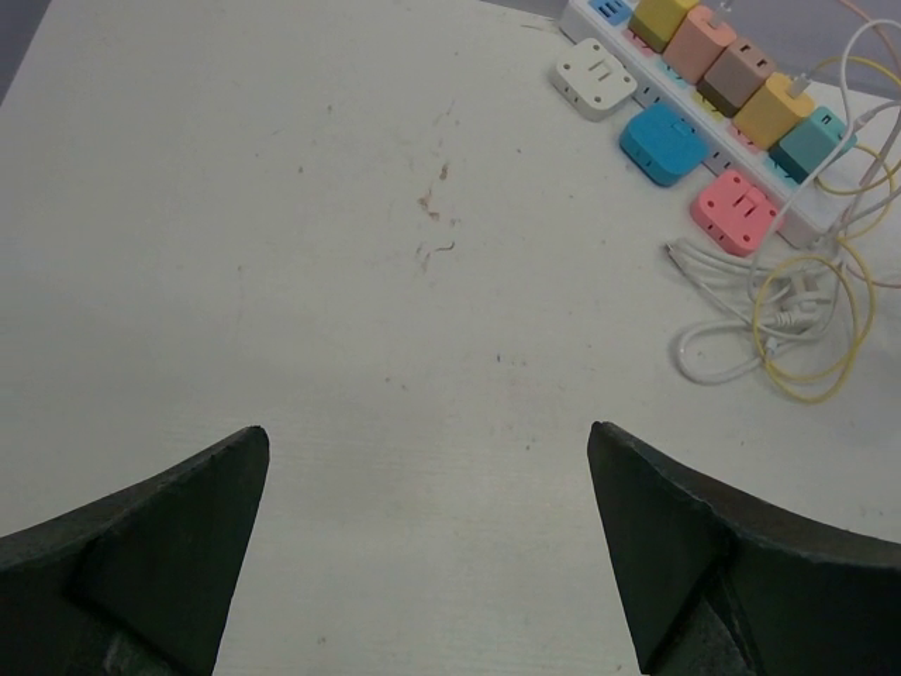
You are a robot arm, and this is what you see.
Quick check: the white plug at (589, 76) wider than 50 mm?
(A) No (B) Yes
(B) Yes
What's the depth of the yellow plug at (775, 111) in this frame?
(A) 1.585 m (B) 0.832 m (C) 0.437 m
(C) 0.437 m
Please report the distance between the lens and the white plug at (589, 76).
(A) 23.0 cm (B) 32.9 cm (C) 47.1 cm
(C) 47.1 cm
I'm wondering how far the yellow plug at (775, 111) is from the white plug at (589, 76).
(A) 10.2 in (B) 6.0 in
(B) 6.0 in
